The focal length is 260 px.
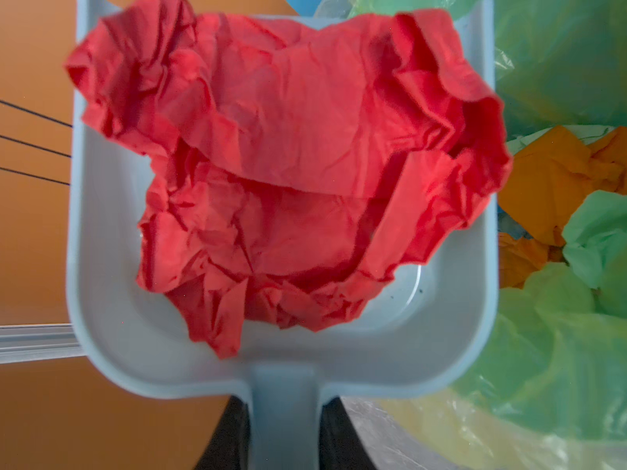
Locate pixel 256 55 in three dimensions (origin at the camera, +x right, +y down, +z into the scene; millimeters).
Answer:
(-18, -51, 78)

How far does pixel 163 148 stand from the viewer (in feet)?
0.229

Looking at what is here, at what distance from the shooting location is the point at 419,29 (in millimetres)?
75

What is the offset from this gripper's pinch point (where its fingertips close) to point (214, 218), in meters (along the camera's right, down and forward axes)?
(-0.017, -0.054, -0.020)

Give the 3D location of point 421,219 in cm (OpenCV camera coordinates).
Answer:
(3.2, -0.4, 8.4)

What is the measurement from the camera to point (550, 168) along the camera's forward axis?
24.8 cm

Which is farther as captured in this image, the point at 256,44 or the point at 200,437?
the point at 200,437

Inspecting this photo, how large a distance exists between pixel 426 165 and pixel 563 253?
211 mm

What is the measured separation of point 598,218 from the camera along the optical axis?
0.207 m

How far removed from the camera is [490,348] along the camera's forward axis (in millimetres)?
118

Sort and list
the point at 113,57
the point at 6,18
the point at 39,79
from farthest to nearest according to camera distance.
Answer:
the point at 39,79, the point at 6,18, the point at 113,57

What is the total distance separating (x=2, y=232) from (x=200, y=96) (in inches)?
16.35

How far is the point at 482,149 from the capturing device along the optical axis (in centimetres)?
8.2

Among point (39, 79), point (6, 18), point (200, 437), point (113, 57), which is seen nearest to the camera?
point (113, 57)

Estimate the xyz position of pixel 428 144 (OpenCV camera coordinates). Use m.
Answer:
(0.033, -0.025, 0.081)

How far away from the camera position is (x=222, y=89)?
7.4 cm

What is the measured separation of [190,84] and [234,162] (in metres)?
0.024

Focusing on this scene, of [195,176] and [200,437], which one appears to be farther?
[200,437]

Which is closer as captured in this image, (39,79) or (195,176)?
(195,176)

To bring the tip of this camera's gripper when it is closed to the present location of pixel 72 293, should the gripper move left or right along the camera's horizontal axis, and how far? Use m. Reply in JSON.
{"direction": "left", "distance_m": 0.061}

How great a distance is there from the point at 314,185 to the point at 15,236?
440mm

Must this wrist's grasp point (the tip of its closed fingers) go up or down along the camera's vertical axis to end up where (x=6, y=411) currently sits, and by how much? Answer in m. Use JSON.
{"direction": "down", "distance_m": 0.211}

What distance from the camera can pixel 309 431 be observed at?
0.248 ft

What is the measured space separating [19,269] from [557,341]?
55.7 cm

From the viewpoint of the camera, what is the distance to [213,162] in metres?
0.072

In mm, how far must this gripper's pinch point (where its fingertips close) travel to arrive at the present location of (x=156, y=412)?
577
